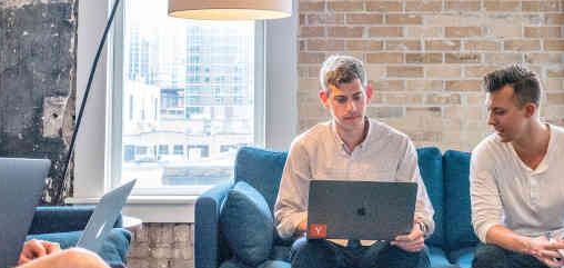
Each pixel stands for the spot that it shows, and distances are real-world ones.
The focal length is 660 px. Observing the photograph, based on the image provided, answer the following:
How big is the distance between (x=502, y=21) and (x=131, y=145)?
218 centimetres

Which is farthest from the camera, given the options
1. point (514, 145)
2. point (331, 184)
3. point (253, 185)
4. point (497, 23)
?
point (497, 23)

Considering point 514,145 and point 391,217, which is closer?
point 391,217

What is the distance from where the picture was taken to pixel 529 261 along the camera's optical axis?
7.95 ft

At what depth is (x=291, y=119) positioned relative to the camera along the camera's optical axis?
145 inches

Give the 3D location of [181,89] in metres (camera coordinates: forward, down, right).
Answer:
(3.83, -0.26, -0.59)

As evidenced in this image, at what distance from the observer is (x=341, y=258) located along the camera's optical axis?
254cm

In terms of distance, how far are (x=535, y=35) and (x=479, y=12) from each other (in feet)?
1.07

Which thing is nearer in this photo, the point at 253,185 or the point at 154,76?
the point at 253,185

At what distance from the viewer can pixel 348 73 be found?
256 cm

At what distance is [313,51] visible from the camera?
146 inches

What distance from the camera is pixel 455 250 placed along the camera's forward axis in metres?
3.06

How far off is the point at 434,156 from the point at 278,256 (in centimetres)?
94

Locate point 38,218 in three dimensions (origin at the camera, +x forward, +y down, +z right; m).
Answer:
(2.60, 0.34, -0.98)

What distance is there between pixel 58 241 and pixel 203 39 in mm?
1814

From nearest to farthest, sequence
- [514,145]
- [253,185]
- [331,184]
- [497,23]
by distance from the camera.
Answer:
[331,184] → [514,145] → [253,185] → [497,23]

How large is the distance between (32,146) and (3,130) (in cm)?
19

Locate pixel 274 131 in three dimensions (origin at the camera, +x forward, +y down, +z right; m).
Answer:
(3.69, -0.01, -0.04)

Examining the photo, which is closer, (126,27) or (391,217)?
(391,217)

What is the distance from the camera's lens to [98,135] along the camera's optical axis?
3.69 metres

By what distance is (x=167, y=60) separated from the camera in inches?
151

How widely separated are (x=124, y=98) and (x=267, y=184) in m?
1.15

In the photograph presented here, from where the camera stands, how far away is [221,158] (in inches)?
150
